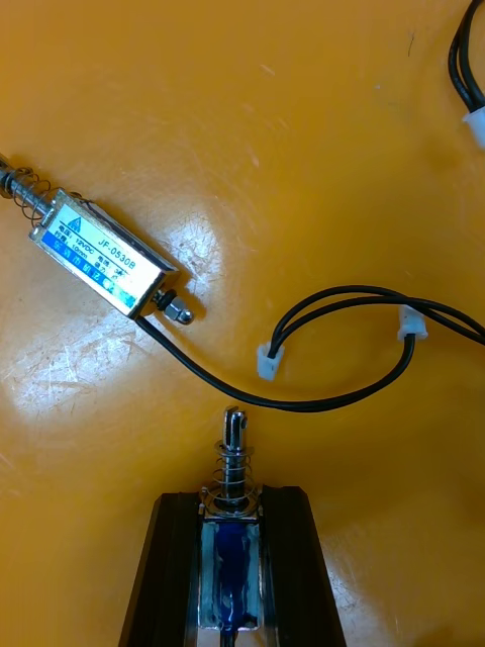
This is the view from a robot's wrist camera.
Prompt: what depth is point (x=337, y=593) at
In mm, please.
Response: 105 millimetres

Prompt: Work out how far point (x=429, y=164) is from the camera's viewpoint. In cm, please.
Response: 9.3 centimetres

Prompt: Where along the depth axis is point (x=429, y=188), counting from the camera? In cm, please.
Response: 9.4 centimetres

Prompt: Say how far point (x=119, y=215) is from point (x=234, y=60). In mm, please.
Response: 46 millimetres

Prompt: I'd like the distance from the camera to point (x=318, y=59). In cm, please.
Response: 9.3 centimetres

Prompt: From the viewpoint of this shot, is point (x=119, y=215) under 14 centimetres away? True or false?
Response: True

